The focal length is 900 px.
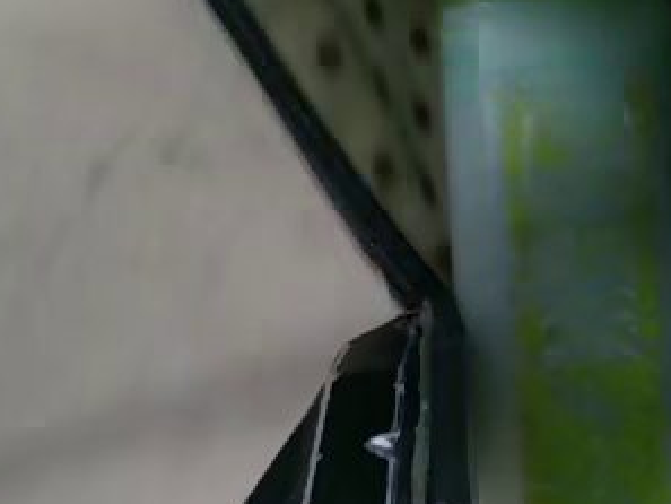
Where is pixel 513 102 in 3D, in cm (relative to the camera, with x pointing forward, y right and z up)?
(8.5, 1.7, 1.4)

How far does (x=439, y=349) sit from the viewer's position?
83 millimetres

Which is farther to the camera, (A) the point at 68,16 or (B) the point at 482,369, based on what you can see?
(A) the point at 68,16

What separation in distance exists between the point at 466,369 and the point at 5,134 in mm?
80

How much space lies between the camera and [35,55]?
0.134 meters

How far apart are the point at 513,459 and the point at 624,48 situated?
0.042m

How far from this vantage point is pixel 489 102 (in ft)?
0.280

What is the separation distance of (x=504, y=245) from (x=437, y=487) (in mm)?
29

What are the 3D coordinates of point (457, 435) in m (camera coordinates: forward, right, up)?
(0.072, 0.010, -0.015)

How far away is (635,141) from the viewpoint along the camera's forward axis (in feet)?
0.273

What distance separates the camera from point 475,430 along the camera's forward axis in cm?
8.9

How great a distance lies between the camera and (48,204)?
0.133 m

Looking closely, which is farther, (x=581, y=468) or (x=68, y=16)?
(x=68, y=16)

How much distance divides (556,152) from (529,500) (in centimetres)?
3.5

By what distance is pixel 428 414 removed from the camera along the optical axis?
0.074m

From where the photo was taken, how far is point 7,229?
13.2cm

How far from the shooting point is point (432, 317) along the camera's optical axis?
0.287 ft

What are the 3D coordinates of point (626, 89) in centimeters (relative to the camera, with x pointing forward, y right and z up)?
(8.3, 2.8, 1.6)

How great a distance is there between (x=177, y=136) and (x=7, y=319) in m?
0.035
